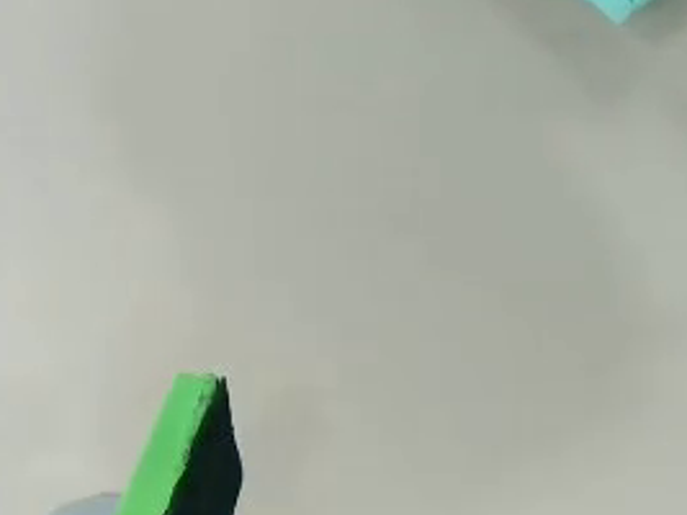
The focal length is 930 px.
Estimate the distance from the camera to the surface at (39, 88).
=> 34.0 centimetres
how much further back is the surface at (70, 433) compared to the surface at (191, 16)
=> 5.3 centimetres
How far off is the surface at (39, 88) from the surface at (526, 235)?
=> 18.8 centimetres
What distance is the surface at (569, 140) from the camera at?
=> 28.8 centimetres
